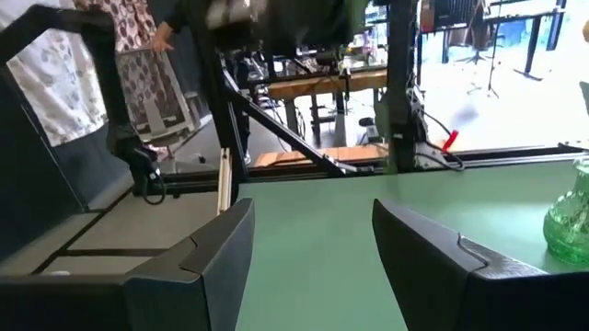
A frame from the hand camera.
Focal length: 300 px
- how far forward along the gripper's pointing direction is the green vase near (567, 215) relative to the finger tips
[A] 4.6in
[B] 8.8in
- [B]
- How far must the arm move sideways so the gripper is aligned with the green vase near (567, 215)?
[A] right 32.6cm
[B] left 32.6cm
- [A]
